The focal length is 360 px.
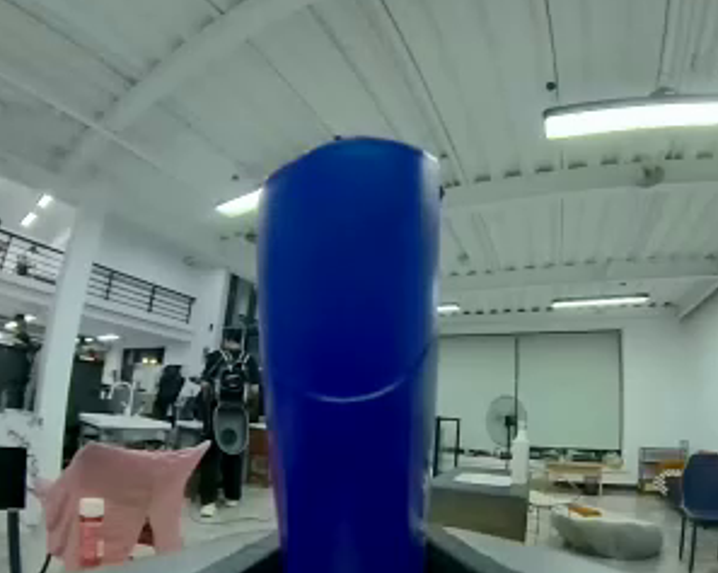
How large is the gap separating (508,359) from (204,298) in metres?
5.816

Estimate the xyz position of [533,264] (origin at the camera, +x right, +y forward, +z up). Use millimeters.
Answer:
(2126, 4270, 307)

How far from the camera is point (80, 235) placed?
285.1cm

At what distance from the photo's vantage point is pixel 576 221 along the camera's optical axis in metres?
3.247

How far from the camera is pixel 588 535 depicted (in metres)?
2.167

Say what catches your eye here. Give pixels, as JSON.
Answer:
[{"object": "blue bottle", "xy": [349, 462]}]

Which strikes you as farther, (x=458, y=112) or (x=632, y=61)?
(x=458, y=112)

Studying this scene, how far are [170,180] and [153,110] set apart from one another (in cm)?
94.7

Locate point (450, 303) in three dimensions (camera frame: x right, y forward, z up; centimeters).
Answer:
(136.7, 535.6, -23.5)

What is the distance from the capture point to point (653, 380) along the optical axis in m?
4.491

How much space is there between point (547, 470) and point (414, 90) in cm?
520.0

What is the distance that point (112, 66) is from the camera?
6.351ft

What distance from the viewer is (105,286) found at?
6.349m

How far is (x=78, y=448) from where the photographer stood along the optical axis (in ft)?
8.746

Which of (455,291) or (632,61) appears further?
(455,291)

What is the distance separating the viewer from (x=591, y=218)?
10.386ft

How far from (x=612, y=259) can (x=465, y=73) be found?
10.401 ft

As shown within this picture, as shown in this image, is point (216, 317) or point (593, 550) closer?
point (593, 550)
